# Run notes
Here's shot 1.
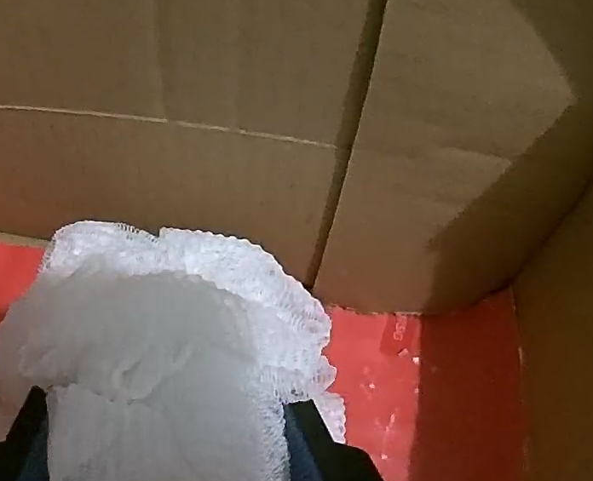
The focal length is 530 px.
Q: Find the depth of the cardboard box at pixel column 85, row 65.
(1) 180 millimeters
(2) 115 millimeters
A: 2
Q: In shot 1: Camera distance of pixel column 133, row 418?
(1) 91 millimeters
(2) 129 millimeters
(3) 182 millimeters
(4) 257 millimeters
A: 1
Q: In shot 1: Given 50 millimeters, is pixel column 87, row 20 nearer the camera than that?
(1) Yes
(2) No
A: 2
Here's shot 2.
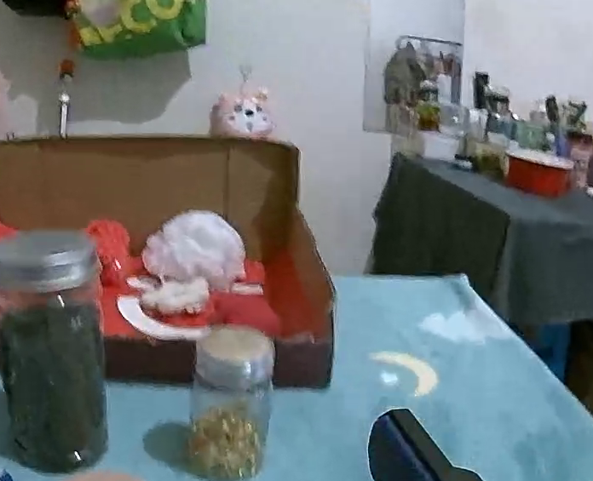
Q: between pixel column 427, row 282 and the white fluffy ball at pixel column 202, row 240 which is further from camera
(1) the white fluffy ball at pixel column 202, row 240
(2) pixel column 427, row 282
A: 2
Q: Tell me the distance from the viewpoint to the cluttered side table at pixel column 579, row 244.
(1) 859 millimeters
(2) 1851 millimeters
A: 1
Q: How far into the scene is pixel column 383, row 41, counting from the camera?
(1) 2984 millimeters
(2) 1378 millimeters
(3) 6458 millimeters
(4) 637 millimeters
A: 2
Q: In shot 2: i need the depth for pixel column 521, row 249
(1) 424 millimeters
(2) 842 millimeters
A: 2
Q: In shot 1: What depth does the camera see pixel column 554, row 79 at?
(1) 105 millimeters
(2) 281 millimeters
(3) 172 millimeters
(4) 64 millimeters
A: 1
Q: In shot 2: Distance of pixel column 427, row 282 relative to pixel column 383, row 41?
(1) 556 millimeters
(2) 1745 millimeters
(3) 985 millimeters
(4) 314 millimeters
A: 3
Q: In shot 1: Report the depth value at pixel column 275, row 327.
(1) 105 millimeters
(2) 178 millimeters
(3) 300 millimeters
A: 1
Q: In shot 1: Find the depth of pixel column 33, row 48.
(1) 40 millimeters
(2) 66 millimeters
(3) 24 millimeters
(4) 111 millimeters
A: 4
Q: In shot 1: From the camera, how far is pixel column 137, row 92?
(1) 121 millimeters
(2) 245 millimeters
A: 1
